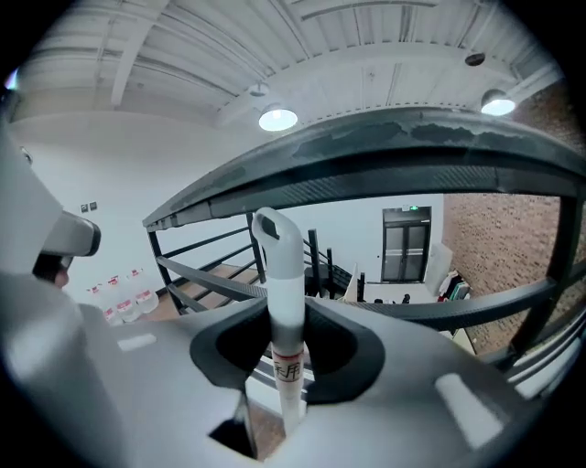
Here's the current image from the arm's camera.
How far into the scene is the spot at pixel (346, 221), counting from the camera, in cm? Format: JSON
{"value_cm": 509.6}
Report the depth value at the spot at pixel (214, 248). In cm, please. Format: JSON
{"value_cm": 230.9}
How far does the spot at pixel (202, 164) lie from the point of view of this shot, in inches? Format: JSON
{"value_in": 79.1}
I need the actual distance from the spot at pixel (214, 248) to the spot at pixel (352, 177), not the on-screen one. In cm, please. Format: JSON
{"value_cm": 264.8}
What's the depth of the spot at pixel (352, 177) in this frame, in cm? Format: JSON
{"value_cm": 11.3}
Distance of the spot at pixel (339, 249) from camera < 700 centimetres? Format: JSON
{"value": true}
